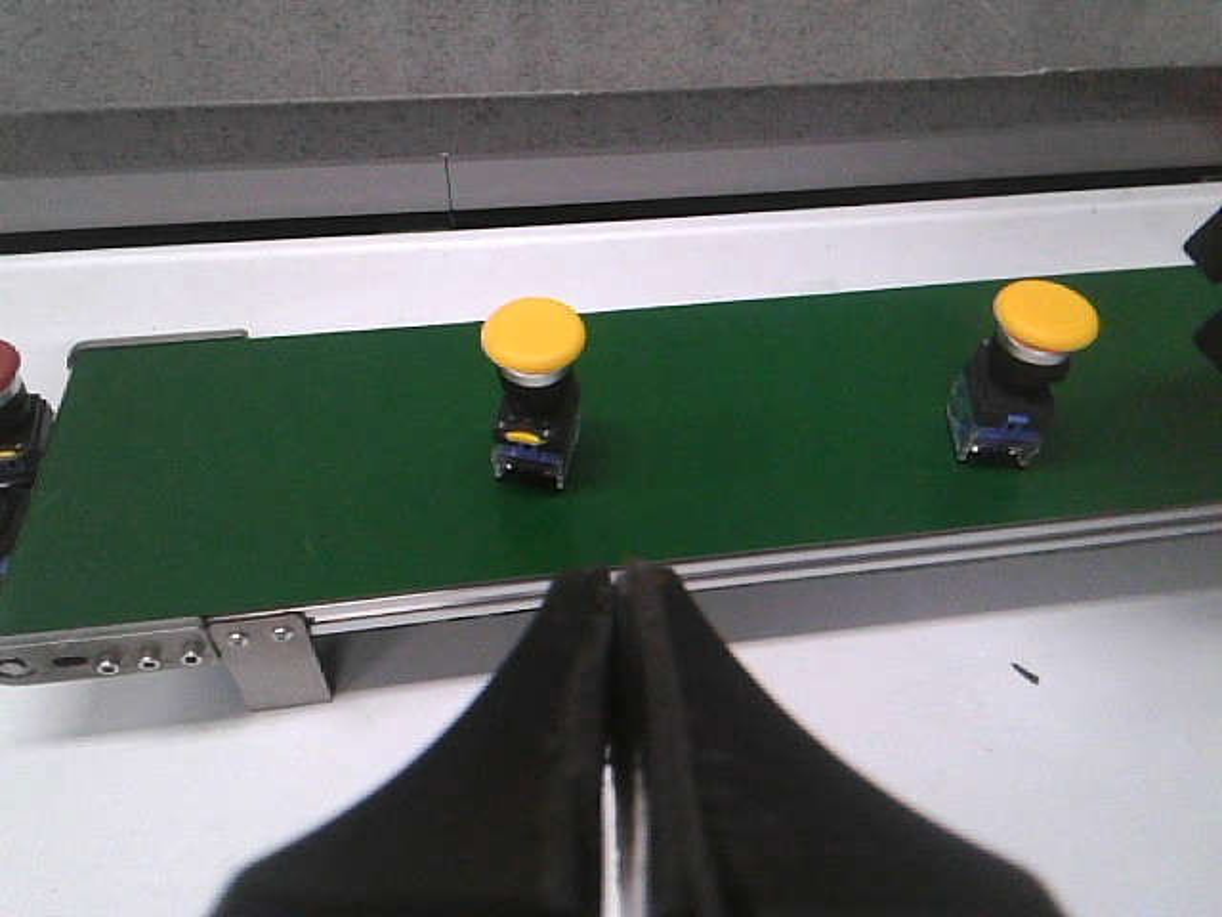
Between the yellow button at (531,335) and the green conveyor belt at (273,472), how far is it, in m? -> 0.130 metres
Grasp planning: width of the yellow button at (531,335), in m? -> 0.037 metres
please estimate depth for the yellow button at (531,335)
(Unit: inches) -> 13.2 inches
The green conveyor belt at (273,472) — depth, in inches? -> 15.1 inches
